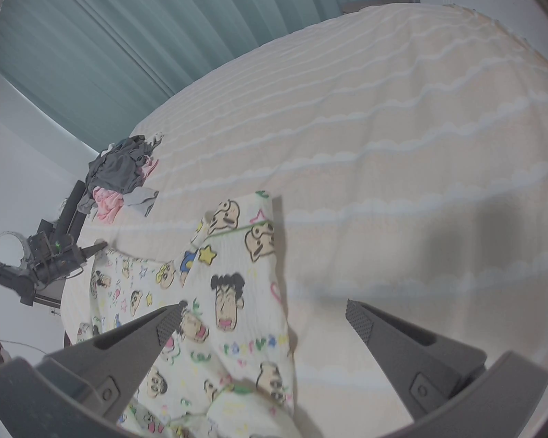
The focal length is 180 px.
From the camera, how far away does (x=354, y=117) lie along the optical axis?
0.225m

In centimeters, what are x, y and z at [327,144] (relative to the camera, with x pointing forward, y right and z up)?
(22.7, 7.3, 10.0)

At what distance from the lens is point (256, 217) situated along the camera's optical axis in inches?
7.49

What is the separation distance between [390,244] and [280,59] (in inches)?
24.90

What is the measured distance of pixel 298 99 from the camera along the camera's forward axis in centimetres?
30.4

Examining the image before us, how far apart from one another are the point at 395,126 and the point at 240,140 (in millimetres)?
255

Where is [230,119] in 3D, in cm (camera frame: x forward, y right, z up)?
(37.6, -10.0, 23.5)

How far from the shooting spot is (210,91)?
581mm

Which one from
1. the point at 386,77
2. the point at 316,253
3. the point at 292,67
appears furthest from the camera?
the point at 292,67

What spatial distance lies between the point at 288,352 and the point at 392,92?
353 millimetres

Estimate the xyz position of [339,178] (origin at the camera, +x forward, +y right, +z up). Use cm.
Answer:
(19.8, 7.6, 4.6)

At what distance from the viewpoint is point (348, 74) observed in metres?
0.275

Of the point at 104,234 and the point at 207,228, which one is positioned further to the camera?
the point at 104,234

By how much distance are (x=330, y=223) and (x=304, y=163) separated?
93mm

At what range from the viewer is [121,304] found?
0.254 metres

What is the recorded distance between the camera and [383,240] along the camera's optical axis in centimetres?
15.1

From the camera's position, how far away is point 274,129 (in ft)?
0.950

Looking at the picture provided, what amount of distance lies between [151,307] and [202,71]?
1489mm

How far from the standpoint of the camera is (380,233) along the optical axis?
154 millimetres

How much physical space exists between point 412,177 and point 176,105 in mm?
999

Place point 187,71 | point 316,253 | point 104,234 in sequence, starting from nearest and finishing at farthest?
point 316,253, point 104,234, point 187,71

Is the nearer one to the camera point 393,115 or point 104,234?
point 393,115

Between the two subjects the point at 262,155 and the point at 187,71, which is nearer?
the point at 262,155
